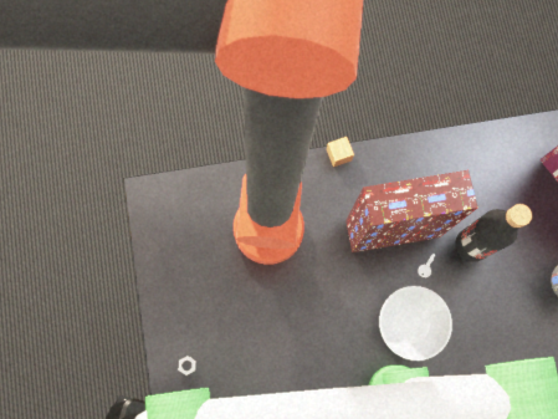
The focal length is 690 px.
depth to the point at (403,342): 112.4 centimeters
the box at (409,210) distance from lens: 95.4 centimeters
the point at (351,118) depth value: 193.0 centimeters
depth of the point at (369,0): 201.6 centimeters
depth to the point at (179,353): 112.0 centimeters
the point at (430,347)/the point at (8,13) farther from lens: the point at (430,347)
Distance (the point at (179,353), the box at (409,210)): 44.5 centimeters
